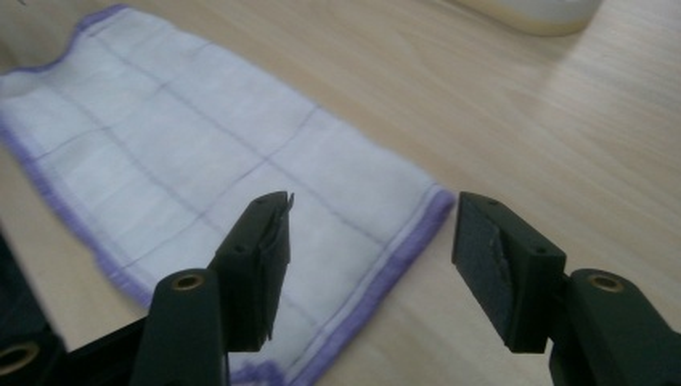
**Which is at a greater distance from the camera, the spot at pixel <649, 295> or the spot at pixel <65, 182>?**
The spot at pixel <65, 182>.

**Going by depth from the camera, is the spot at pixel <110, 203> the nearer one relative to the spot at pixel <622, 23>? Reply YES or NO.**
YES.

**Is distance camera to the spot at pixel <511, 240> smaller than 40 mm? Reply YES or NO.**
NO.

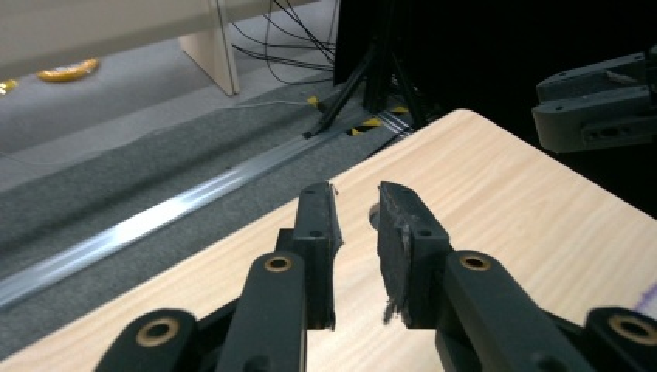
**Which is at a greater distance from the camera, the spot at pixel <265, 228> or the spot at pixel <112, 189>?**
The spot at pixel <112, 189>.

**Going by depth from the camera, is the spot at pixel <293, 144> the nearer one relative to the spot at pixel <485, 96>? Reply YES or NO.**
NO.

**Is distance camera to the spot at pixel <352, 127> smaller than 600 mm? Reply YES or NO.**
NO.

